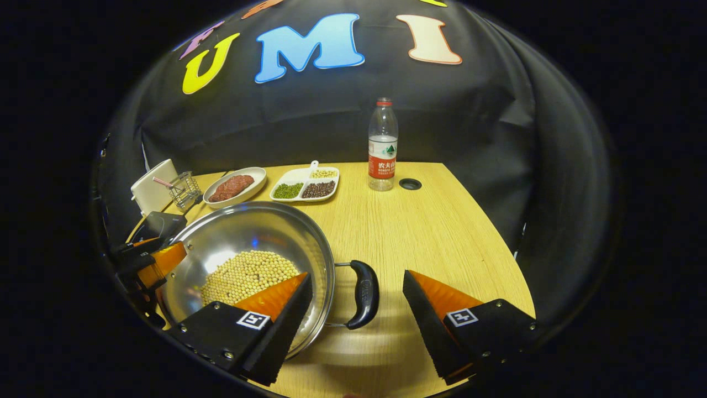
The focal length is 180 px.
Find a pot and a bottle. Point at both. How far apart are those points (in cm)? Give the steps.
Pot: at (251, 225), depth: about 25.2 cm
Bottle: at (384, 122), depth: about 30.6 cm
Difference across the image: about 31.4 cm
Depth difference = 30.6 - 25.2 = 5.4 cm
Distance = sqrt(difference across the image^2 + depth difference^2) = sqrt(31.4^2 + 5.4^2) = 31.9 cm
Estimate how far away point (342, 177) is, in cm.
46.2
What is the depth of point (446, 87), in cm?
35.5
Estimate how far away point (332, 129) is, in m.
0.483
